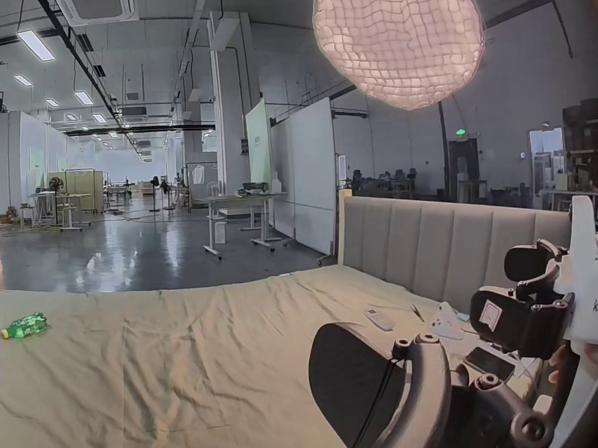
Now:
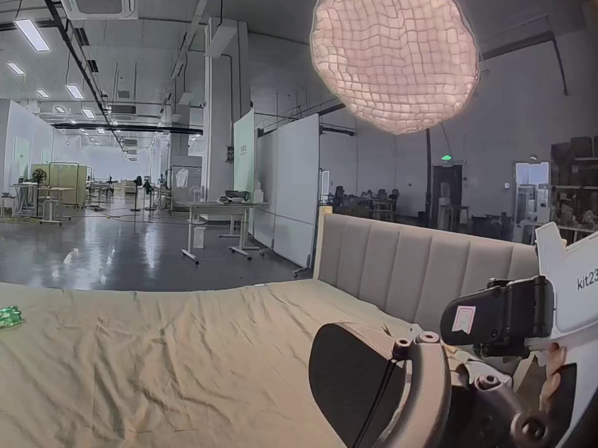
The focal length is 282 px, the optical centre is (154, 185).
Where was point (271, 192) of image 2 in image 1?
[289, 181]
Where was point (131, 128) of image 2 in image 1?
[144, 130]
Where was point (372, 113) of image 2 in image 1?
[382, 91]
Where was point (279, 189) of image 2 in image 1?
[297, 177]
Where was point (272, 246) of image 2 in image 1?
[294, 236]
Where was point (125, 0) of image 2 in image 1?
[125, 2]
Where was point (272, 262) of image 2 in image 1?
[296, 252]
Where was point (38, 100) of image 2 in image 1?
[48, 110]
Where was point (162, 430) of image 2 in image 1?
[195, 427]
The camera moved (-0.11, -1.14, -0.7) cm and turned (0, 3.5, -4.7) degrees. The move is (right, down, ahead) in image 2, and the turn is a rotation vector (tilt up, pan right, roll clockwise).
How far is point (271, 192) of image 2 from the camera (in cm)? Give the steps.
Match in image 1: (289, 181)
Lens distortion: too large to triangulate
Depth by eye ≈ 392.1 cm
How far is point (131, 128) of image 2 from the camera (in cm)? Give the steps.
Match in image 1: (144, 130)
Lens distortion: small
With the camera's turn undone = (144, 130) rotated by (0, -3.5, 4.7) degrees = (131, 128)
Shift in x = 131 - 131 = 0 px, too small to triangulate
Depth by eye ≈ 732.5 cm
